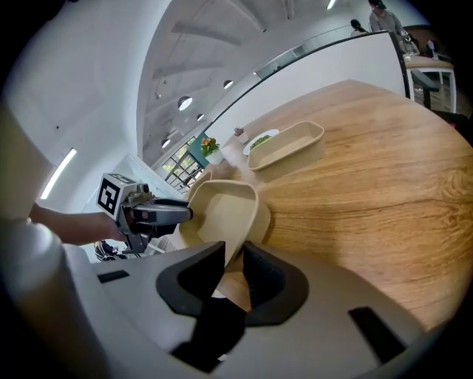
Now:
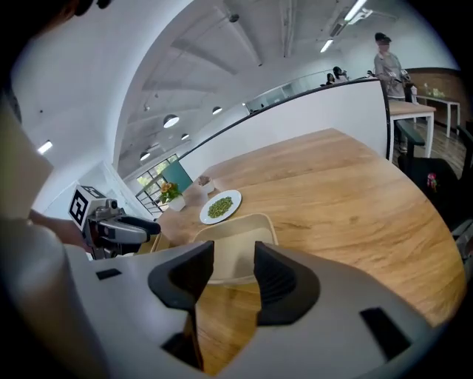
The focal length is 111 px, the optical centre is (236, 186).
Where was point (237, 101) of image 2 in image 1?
[247, 71]
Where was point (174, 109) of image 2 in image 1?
[184, 91]
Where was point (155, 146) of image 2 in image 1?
[173, 132]
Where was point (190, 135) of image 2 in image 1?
[205, 115]
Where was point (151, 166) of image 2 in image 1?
[173, 152]
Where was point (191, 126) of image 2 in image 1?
[203, 107]
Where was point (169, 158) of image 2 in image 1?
[188, 141]
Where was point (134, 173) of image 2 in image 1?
[159, 161]
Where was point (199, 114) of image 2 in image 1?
[211, 92]
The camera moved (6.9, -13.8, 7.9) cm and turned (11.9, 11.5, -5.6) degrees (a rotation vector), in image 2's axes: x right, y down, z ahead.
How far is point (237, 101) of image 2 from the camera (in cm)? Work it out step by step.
In image 1: (247, 71)
Lens distortion: too large to triangulate
Estimated depth ≈ 486.5 cm
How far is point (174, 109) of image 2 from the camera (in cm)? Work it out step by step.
In image 1: (184, 91)
Lens distortion: too large to triangulate
Estimated depth ≈ 380.7 cm
